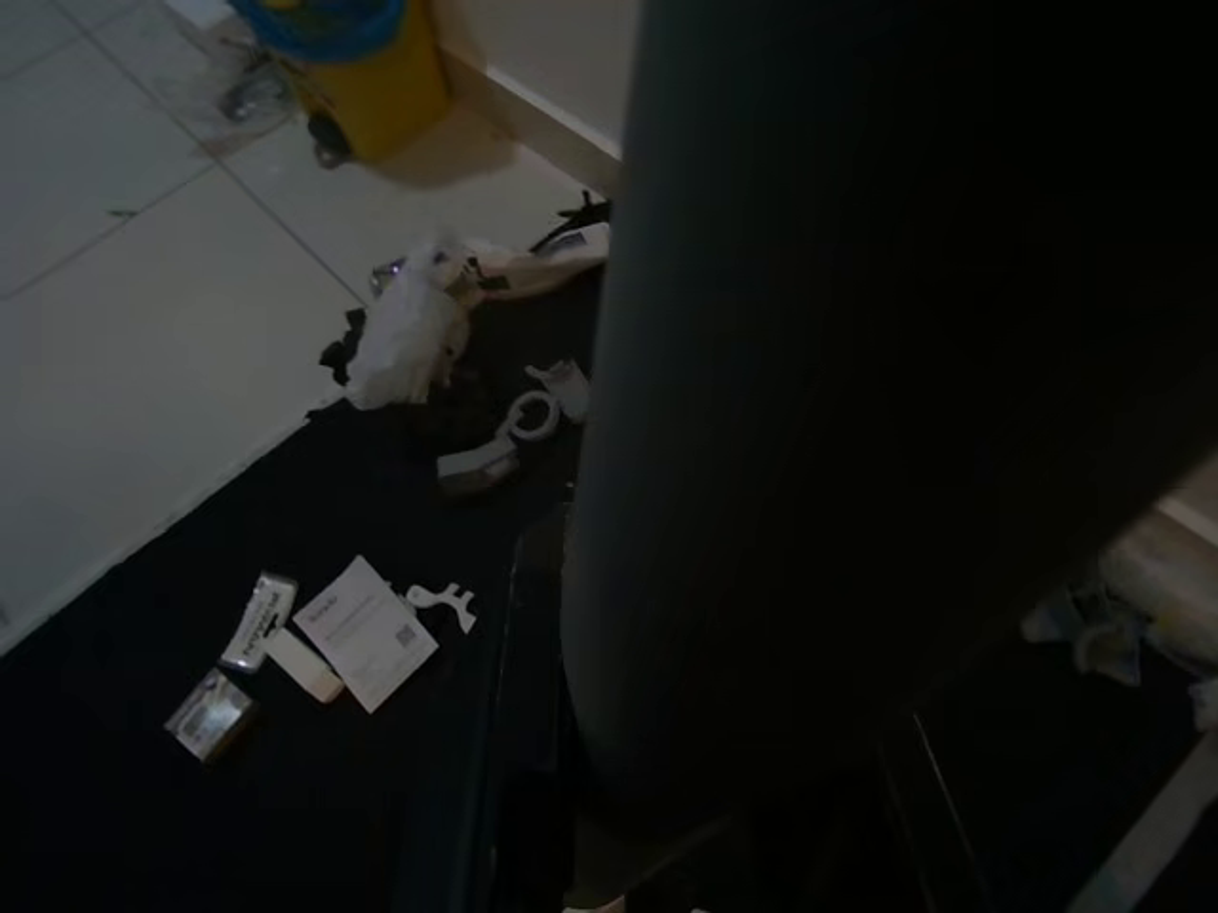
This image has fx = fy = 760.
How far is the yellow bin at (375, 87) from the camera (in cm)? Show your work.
Physical size: about 16.1 cm
Edges: (310, 115), (438, 61)
Size in pixels = sqrt((438 - 310)^2 + (115 - 61)^2) = 139 px
Depth = focal length * physical size / size in pixels = 760 * 16.1 / 139 = 88.0 cm
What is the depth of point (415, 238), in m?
0.811
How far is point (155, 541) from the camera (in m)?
0.681
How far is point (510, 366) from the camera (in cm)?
70.2
